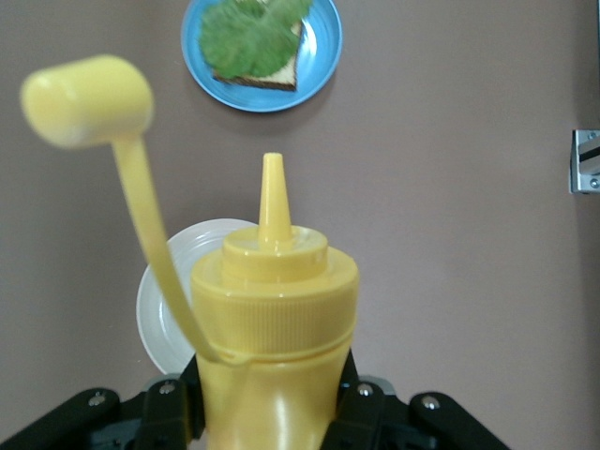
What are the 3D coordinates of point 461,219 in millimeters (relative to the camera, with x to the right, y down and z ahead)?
(198, -8, 449)

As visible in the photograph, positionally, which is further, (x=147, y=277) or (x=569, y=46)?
(x=569, y=46)

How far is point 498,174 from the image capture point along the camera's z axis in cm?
45.7

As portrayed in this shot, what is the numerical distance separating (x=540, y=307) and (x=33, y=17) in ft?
2.465

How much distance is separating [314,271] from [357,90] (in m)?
0.417

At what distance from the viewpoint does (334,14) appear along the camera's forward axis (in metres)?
0.459

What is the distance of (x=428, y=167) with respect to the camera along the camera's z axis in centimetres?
45.8

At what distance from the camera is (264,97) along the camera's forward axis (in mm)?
462

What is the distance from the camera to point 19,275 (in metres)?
0.439

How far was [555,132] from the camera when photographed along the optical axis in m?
0.464

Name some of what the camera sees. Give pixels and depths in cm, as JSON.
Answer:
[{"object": "dangling cap", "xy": [89, 98], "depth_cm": 6.6}, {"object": "yellow mustard bottle", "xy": [274, 337], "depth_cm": 9.9}]

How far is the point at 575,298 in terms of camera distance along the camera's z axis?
1.436ft

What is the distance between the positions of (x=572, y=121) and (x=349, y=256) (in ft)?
1.117

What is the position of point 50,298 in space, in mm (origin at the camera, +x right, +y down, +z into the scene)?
(-306, 87, 435)

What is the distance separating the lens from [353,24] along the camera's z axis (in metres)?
0.482

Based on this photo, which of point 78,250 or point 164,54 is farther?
point 164,54

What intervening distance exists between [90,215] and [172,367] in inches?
8.40

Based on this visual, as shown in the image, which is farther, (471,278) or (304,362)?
(471,278)
